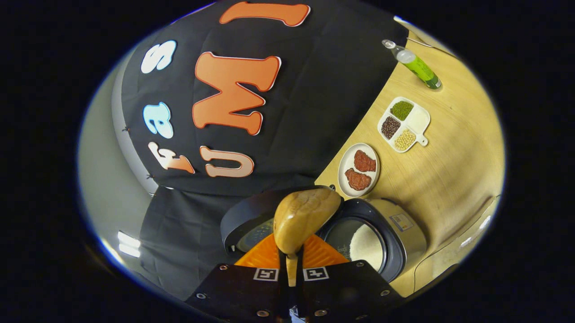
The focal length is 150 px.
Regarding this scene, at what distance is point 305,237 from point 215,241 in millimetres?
1175

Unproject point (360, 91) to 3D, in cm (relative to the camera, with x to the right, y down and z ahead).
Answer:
(26.2, -30.1, 41.5)

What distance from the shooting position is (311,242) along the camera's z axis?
0.347ft

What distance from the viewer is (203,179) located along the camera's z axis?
705 mm

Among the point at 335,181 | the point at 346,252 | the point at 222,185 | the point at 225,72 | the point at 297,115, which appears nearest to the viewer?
the point at 346,252

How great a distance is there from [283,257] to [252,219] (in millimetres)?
80

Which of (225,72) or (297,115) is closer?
(225,72)

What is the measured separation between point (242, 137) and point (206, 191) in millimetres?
458

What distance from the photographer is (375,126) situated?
41.0 centimetres

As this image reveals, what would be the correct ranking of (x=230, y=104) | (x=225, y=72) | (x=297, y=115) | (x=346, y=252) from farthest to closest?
(x=297, y=115)
(x=230, y=104)
(x=225, y=72)
(x=346, y=252)

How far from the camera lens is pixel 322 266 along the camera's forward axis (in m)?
0.066

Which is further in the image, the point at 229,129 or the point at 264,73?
the point at 229,129

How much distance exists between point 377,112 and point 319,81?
0.233 m

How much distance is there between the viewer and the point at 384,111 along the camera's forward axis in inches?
14.30

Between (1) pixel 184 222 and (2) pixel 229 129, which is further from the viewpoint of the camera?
(1) pixel 184 222

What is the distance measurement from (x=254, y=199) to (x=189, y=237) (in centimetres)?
116.3

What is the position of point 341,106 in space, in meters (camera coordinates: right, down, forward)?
(0.198, -0.247, 0.477)

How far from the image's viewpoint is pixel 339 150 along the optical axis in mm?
621

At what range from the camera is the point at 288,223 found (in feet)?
0.280

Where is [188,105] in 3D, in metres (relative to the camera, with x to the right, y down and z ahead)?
(-0.393, -0.262, 0.419)

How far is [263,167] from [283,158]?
120mm

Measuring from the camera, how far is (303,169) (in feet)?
2.568

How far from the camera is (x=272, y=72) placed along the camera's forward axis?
1.218 feet
